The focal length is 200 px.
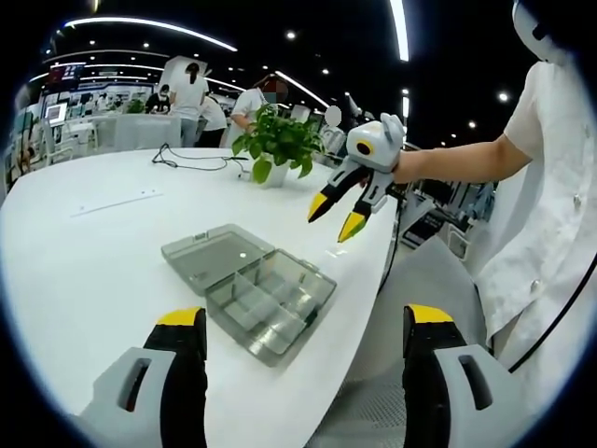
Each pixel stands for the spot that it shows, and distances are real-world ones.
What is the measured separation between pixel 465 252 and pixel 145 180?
112.01 inches

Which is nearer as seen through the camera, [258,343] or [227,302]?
[258,343]

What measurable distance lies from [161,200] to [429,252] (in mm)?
639

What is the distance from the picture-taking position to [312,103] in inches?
188.26

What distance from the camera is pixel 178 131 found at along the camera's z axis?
95.8 centimetres

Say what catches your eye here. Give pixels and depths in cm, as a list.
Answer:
- potted plant (281, 140): 64.4 cm
- box (210, 250): 29.5 cm

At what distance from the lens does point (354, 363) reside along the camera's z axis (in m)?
0.222

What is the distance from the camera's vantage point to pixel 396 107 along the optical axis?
3.932 meters

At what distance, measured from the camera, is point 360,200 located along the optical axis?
0.278 meters

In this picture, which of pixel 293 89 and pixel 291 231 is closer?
pixel 291 231

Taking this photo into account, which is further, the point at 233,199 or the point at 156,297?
the point at 233,199

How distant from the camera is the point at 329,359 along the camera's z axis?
0.688 ft

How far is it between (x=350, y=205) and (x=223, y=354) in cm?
82.2

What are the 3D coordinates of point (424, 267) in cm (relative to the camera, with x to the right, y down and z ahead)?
(24.0, 8.7, 32.6)

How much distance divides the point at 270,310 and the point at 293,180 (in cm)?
79.6

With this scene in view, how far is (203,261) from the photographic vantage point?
26.5 cm

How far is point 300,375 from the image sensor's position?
180mm

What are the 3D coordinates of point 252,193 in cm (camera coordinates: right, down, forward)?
(-16.8, -9.8, 63.6)
